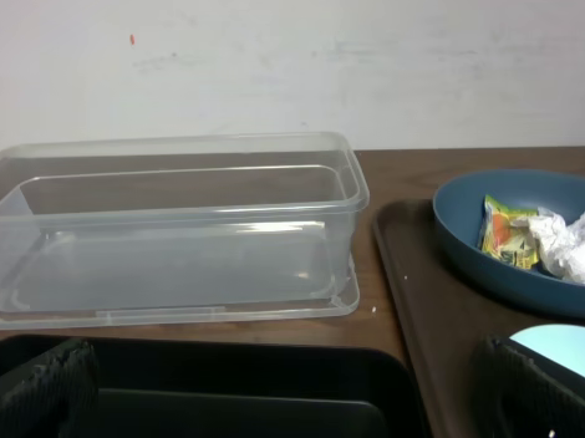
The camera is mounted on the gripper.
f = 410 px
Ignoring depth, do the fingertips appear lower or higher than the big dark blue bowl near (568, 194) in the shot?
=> lower
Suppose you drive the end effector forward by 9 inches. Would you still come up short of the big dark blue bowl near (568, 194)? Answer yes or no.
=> yes
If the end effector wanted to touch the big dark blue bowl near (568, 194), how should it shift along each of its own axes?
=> 28.8 centimeters to the right, 8.8 centimeters down, 30.2 centimeters forward
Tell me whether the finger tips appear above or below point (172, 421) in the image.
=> above
